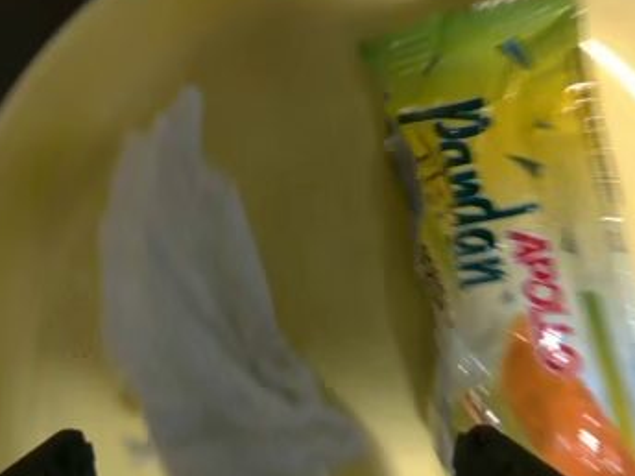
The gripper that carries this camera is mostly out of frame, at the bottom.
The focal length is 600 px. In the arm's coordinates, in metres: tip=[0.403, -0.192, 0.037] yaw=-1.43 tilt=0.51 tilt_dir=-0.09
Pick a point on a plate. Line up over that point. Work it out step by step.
Plate: pixel (239, 15)
Going straight down, the gripper lands at: (248, 417)
Offset right in the picture ≈ -0.002 m
Offset up in the picture ≈ 0.082 m
Picture right, in the arm's axes = (cos(yaw), sin(yaw)) = (cos(-1.43), sin(-1.43)) = (0.140, -0.990)
Picture up, in the arm's axes = (-sin(yaw), cos(yaw)) = (0.990, 0.140)
Move = offset right · picture right + offset up · picture up = -0.002 · (0.140, -0.990) + 0.082 · (0.990, 0.140) = (0.081, 0.013) m
Target = tip + move = (0.403, -0.192) + (0.081, 0.013) = (0.484, -0.179) m
Length of the move = √(0.081² + 0.013²) = 0.082 m
Lined up before the move (within 0.02 m)? 0.082 ≥ 0.02, so no
